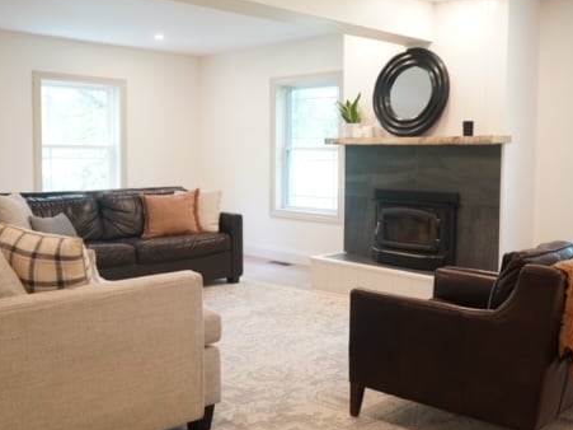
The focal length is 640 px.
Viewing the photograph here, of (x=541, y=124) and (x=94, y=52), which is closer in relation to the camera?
(x=541, y=124)

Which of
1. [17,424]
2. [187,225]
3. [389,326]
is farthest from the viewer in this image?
[187,225]

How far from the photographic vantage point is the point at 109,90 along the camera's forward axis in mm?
7660

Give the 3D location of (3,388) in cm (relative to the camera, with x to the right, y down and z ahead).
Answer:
(-95, 58, 218)

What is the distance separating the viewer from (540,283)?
237 cm

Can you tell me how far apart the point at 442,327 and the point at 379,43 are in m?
3.68

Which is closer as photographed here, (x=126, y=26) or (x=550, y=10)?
(x=550, y=10)

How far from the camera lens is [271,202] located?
7628mm

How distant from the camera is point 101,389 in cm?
243

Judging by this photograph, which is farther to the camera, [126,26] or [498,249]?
[126,26]

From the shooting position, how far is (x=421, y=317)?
2.70 meters

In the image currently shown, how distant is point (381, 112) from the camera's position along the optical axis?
18.4 ft

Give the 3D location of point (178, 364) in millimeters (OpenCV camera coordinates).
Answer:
(-444, 614, 2650)

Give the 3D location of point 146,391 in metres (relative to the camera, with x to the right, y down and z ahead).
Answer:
(-0.55, 0.70, 2.56)

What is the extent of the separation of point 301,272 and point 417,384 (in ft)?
12.9

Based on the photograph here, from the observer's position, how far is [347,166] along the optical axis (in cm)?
592

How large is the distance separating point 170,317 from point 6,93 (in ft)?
16.4

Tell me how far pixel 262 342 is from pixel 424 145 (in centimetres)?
223

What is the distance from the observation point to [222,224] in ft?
19.8

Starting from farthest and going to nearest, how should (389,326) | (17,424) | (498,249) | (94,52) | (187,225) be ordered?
(94,52) → (187,225) → (498,249) → (389,326) → (17,424)

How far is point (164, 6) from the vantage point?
546 centimetres

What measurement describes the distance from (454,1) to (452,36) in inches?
11.1

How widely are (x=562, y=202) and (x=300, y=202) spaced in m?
3.11
